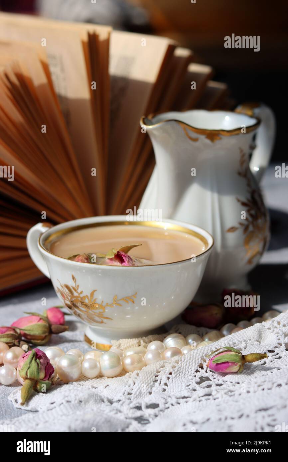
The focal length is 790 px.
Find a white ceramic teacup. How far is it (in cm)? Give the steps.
Location: (119, 285)
Opposite edges: (38, 267), (194, 292)
Size in the image = √((194 − 38)² + (292 − 267)²) = 158 px
True size ≈ 8.1 cm
Depth = focal length × true size ÷ size in the image = 790 × 8.1 ÷ 158 = 40.5 cm
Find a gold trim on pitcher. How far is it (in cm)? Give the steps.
Location: (207, 131)
Opposite edges: (140, 123), (255, 129)
Size in the image = √((255 − 140)² + (129 − 123)²) = 115 px
True size ≈ 6.5 cm
Depth = focal length × true size ÷ size in the image = 790 × 6.5 ÷ 115 = 44.7 cm
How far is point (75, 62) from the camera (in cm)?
51.1
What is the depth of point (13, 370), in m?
0.386
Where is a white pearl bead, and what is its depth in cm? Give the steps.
Location: (69, 368)
Opposite edges: (68, 354), (69, 381)
Size in the image = √((69 − 68)² + (381 − 354)²) = 27 px
True size ≈ 1.3 cm
Depth = focal length × true size ÷ size in the image = 790 × 1.3 ÷ 27 = 38.0 cm
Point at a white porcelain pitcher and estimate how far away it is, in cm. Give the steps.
Location: (215, 184)
Opposite edges: (200, 110), (234, 287)
Size in the image = √((234 − 200)² + (287 − 110)²) = 180 px
True size ≈ 10.6 cm
Depth = focal length × true size ÷ size in the image = 790 × 10.6 ÷ 180 = 46.5 cm
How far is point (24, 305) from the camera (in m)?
0.474
